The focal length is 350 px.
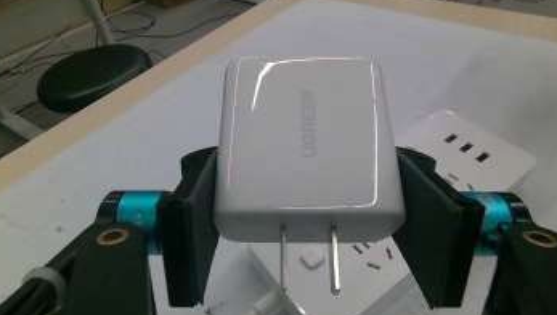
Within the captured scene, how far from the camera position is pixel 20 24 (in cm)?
143.6

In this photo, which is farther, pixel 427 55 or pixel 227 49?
pixel 227 49

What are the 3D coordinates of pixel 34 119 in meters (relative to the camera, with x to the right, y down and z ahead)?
(-1.054, -0.163, 1.484)

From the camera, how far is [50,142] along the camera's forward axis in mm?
383

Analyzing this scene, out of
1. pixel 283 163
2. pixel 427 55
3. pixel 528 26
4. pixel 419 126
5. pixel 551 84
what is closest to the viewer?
pixel 283 163

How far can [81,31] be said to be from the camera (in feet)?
7.005

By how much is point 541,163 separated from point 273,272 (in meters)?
0.253

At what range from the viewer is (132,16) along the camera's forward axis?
2.270 meters

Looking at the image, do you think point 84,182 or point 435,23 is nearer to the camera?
point 84,182

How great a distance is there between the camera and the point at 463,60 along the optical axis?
1.386ft

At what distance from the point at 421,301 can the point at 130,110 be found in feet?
1.152

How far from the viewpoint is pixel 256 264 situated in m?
0.234

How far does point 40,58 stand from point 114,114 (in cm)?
195.0

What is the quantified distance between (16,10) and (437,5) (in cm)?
161.1

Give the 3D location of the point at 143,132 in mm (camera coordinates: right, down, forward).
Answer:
(-144, -26, 369)

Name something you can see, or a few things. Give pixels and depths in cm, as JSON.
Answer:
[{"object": "white charger", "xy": [307, 150], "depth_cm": 8.0}, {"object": "power strip", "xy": [350, 298], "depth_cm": 19.8}]

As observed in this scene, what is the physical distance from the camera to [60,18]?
60.93 inches

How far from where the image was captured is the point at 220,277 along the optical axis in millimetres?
243
